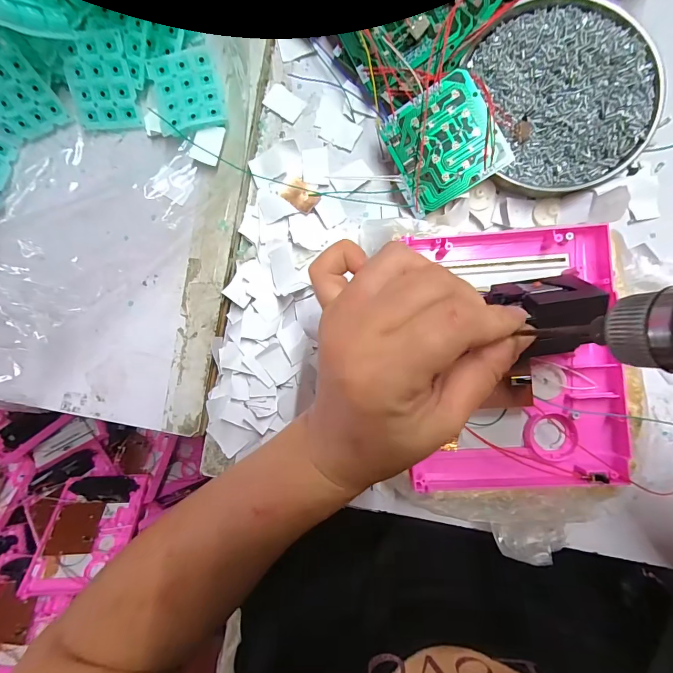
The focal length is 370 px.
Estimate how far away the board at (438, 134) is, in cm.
25.8
